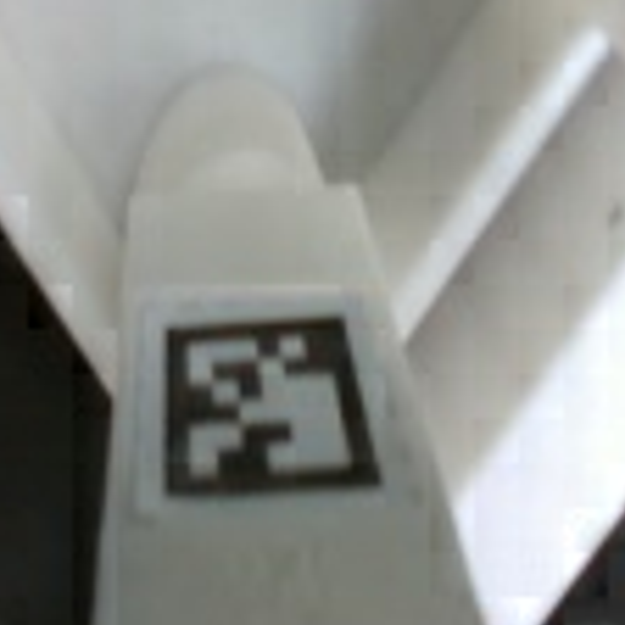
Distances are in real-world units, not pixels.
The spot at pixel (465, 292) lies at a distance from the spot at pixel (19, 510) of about 3.2 inches.
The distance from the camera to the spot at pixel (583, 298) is 5.3 inches.
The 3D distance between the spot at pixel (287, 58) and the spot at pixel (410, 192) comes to 0.9 inches.
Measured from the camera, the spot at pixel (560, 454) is 5.5 inches away.
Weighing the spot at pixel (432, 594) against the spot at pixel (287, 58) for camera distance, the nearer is the spot at pixel (432, 594).
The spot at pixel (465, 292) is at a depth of 5.8 inches.
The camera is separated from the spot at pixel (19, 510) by 6.1 inches.
